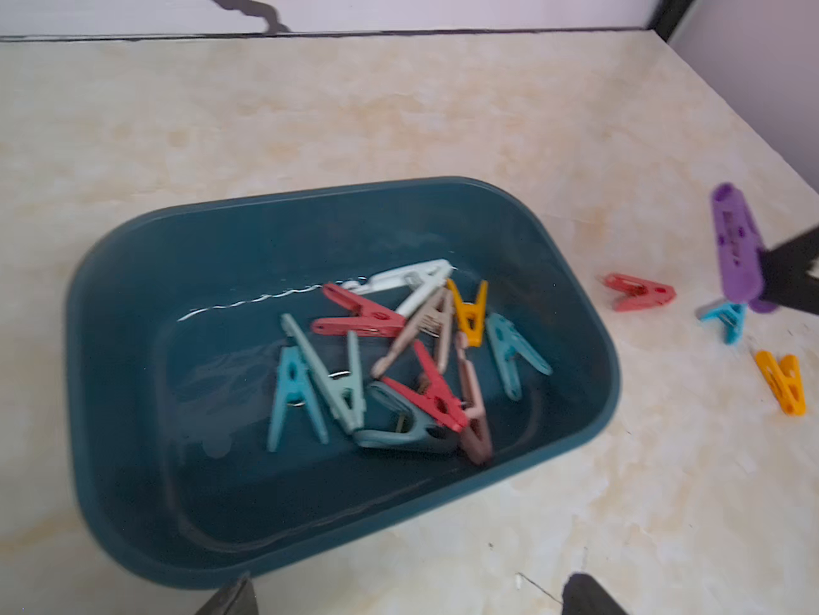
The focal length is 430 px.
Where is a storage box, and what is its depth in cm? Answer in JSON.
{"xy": [119, 394], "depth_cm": 19.3}
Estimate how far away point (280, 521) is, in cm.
20.9
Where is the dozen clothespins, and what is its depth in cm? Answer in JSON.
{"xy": [423, 355], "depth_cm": 24.2}
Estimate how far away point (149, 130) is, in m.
0.31
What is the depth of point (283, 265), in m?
0.26
